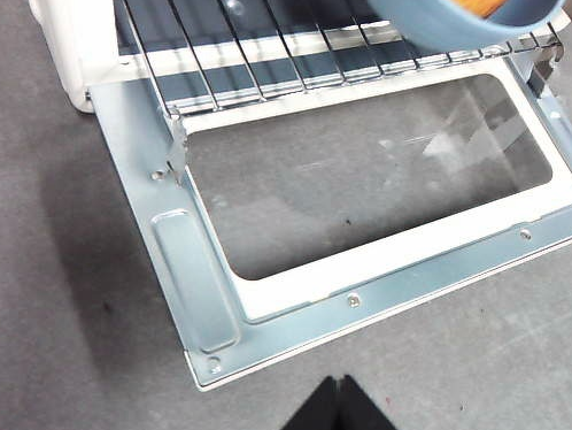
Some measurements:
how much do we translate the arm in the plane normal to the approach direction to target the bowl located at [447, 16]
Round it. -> 5 cm to the right; 9 cm up
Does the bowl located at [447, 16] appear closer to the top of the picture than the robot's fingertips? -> yes
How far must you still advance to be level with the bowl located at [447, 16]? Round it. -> roughly 15 cm
